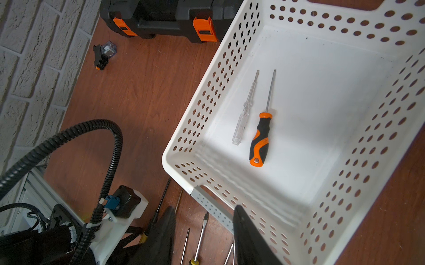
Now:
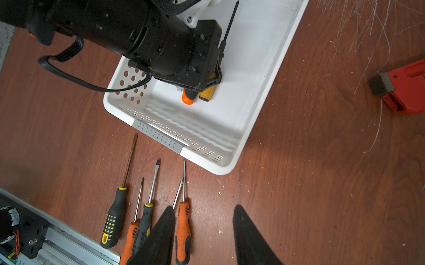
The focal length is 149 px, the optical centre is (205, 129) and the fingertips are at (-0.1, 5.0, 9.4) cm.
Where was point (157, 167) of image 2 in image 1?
[205, 222]
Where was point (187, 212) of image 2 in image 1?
out of view
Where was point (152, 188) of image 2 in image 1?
[198, 243]
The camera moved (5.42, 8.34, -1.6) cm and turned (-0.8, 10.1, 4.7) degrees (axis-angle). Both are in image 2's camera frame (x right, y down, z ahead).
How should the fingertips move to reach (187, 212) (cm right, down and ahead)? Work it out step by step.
Same point in image 1: out of view, so can't triangulate
Estimated depth ≈ 24.4 cm
Right of the camera ≈ -2.9 cm
Down from the camera ≈ 12.8 cm
Offset = (right, down, depth) − fingertips = (-2.9, 12.8, 24.4) − (-0.1, 5.0, 9.4) = (-2.8, 7.8, 15.0) cm
Would the fingertips close on that exact spot? no
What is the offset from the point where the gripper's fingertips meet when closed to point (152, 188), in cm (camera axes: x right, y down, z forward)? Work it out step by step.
Same point in image 1: (198, 243)
Lens distortion: small
Without the rotation = (198, 243) rotated by (0.8, -10.1, -4.7) degrees = (181, 243)
Parallax in y = 243 − 188 = 55 px
Pixels from centre = 243 − 129 = 114 px
Depth = (focal length × move down − pixels from centre × move ahead) ÷ parallax = (149 × 8.34 − 114 × (-1.6)) ÷ 55 = (1242.66 − (-182.4)) ÷ 55 = 1425.06 ÷ 55 = 25.9 cm
Right of the camera ≈ -9.2 cm
Down from the camera ≈ 9.6 cm
Offset = (right, down, depth) − fingertips = (-9.2, 9.6, 25.9) − (-0.1, 5.0, 9.4) = (-9.1, 4.6, 16.5) cm
Would the fingertips close on that exact spot? no
